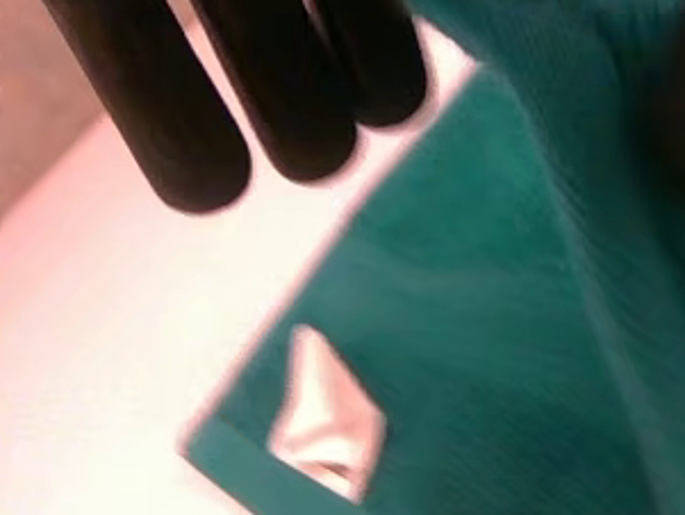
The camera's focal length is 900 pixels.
What distance is point (x=51, y=94) from the camera at? [cm] No need to be exact. Don't use digits. Sixty-nine centimetres
I want to know how far the white label near (x=328, y=418) is from the camera. [cm] No need to be exact. Don't use digits. Thirty-two centimetres
point (x=390, y=238) further than 80 centimetres from cam
Answer yes or no. No
Distance of point (x=406, y=267) from the lens? [cm] No need to be exact. Don't use digits. Thirty-four centimetres
How far into the scene is point (x=349, y=235), counting from the camera? [cm] No need to be exact. Don't use digits. Thirty-eight centimetres
